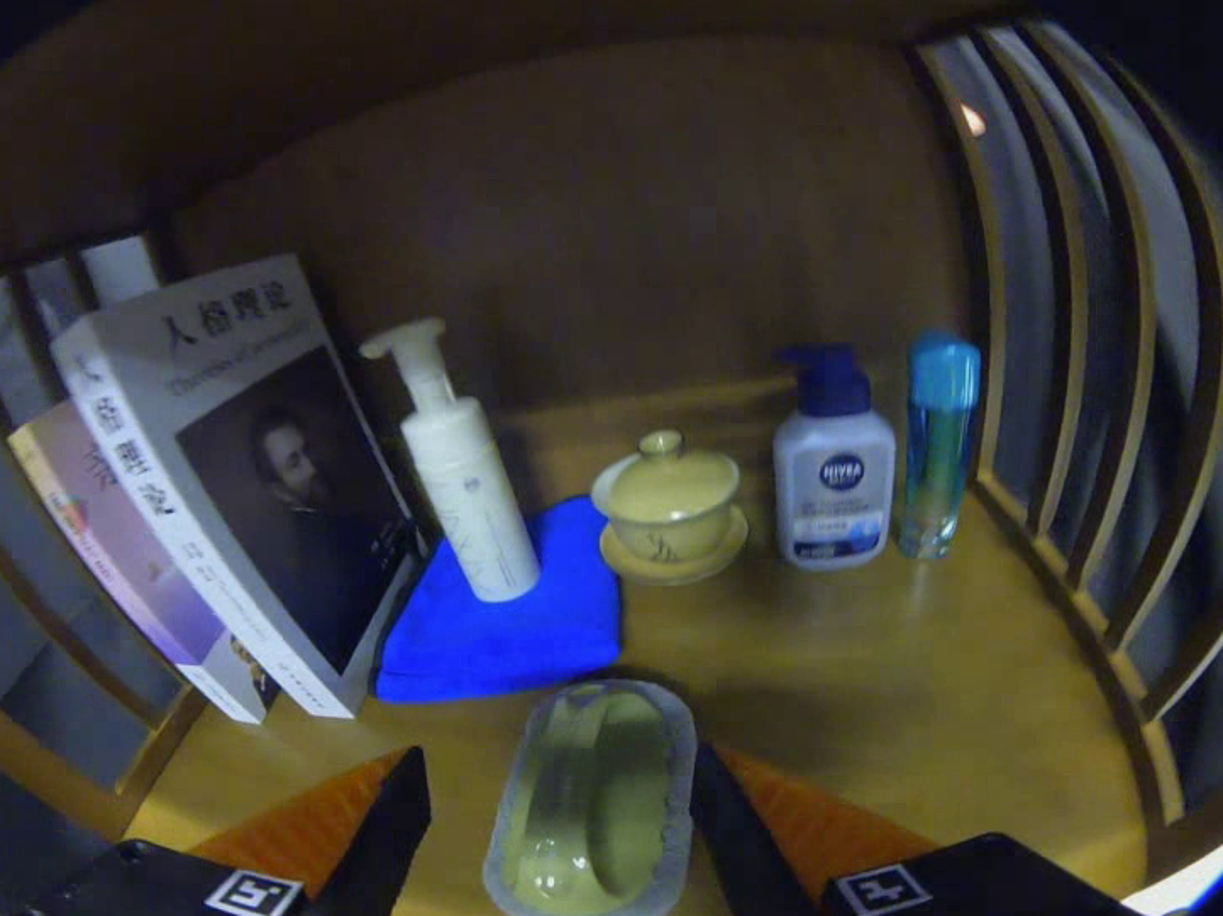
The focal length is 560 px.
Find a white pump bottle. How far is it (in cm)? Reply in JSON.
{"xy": [471, 476], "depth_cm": 26.4}
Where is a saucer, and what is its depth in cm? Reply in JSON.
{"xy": [681, 571], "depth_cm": 28.7}
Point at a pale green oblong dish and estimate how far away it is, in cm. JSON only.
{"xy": [592, 808], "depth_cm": 15.0}
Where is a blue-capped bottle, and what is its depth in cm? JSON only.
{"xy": [939, 441], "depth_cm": 21.7}
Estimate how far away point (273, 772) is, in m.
0.242
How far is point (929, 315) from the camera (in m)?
0.252
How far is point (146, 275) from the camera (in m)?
0.267
